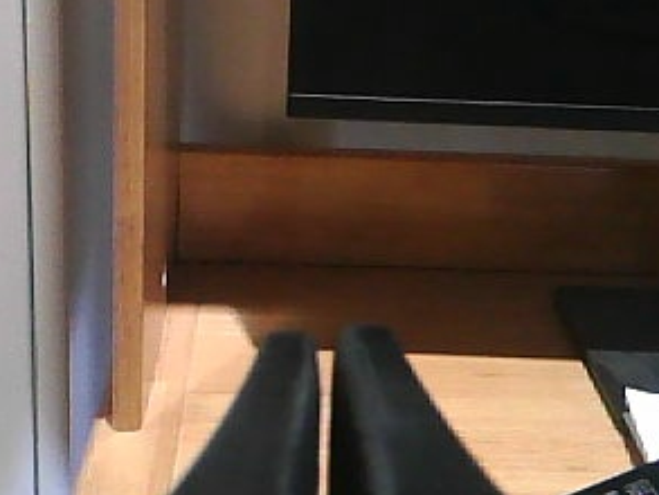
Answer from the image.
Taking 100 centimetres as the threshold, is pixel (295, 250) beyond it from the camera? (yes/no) no
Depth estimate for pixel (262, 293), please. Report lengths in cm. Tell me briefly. Approximately 71.0 centimetres.
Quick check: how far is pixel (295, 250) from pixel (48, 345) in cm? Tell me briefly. Straight line: 17.9 centimetres.
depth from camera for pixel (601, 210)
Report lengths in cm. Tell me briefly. Depth: 76.8 centimetres.
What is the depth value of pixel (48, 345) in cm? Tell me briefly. Approximately 68.1 centimetres.
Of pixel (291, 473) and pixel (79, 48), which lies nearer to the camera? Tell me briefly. Pixel (291, 473) is closest.
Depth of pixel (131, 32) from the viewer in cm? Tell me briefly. Its depth is about 50.9 centimetres.
